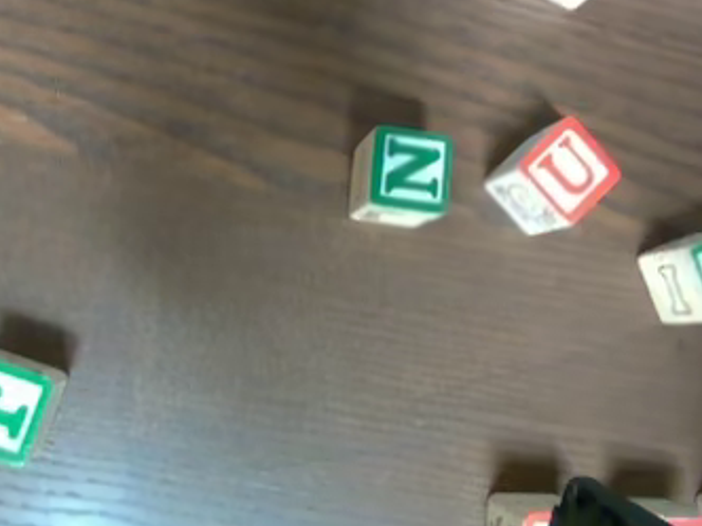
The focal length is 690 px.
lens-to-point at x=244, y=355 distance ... 10.2 in
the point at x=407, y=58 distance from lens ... 11.3 in
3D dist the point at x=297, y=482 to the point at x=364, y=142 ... 5.2 in
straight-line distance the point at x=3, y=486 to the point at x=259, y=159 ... 6.1 in
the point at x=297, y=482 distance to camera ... 10.2 in
